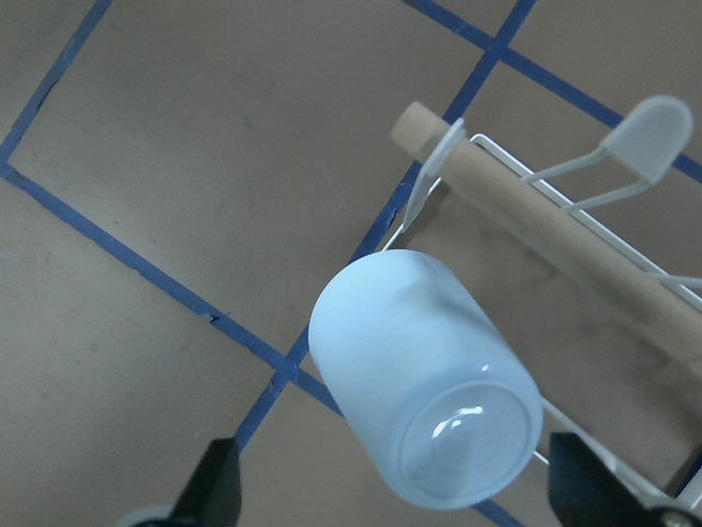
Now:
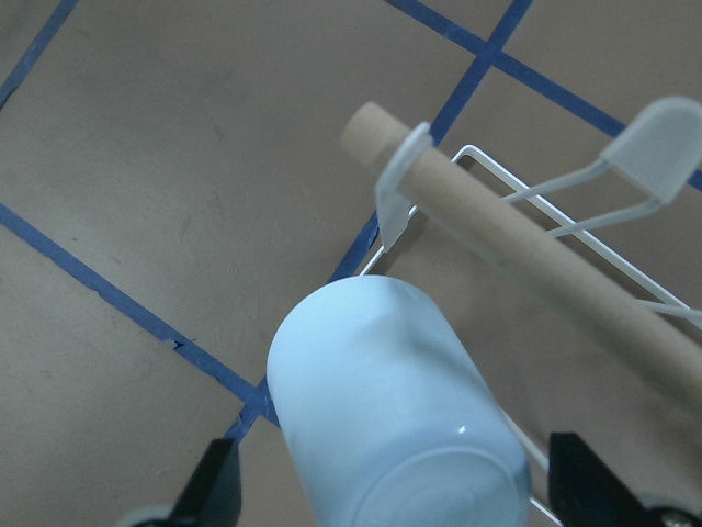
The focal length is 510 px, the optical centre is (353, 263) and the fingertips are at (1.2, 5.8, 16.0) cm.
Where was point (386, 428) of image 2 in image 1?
[423, 369]
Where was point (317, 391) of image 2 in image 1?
[362, 345]
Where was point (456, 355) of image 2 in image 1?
[477, 312]
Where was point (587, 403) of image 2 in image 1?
[584, 365]
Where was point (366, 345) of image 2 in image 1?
[403, 305]
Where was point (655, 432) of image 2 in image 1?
[645, 390]
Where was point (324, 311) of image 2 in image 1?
[361, 279]
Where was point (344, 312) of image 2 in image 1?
[381, 280]
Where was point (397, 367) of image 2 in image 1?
[430, 321]
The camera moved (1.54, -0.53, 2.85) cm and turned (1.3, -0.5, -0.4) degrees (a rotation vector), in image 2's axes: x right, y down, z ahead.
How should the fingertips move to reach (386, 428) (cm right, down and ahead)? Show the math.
Match in image 1: (423, 369)
Lens distortion: small
With the camera's turn undone = (423, 369) rotated by (-1.3, 0.5, 0.4) degrees = (427, 382)
Shift in y = 382 - 428 = -46 px
Pixels from centre = 382 - 263 = 119 px
Depth = (focal length · move down - pixels from centre · move ahead) / shift = (510 · (-0.53) - 119 · 2.85) / (-46) = (-270.3 - 339.15) / (-46) = -609.45 / (-46) = 13.2 cm
Right of the camera = (x - centre x) · depth / focal length = (386 - 353) · 13.2 / 510 = 0.9 cm
Down from the camera = (y - centre y) · depth / focal length = (428 - 263) · 13.2 / 510 = 4.3 cm
From the fingertips = (right, down, depth) - fingertips = (0.9, 4.3, 13.2) - (1.2, 5.8, 16.0) = (-0.3, -1.5, -2.8) cm
Would closing now pinch that exact spot? no
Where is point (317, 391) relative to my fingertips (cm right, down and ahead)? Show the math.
Match in image 1: (362, 345)
Lens distortion: small
With the camera's turn undone = (362, 345) rotated by (-1.3, 0.5, 0.4) degrees = (366, 357)
Shift in x = 366 - 317 = 49 px
Pixels from centre = 366 - 353 = 13 px
Depth = (focal length · move right - pixels from centre · move ahead) / shift = (510 · 1.54 - 13 · 2.85) / 49 = (785.4 - 37.05) / 49 = 748.35 / 49 = 15.3 cm
Right of the camera = (x - centre x) · depth / focal length = (317 - 353) · 15.3 / 510 = -1.1 cm
Down from the camera = (y - centre y) · depth / focal length = (391 - 263) · 15.3 / 510 = 3.8 cm
From the fingertips = (right, down, depth) - fingertips = (-1.1, 3.8, 15.3) - (1.2, 5.8, 16.0) = (-2.3, -2.0, -0.7) cm
Would closing now pinch that exact spot? no
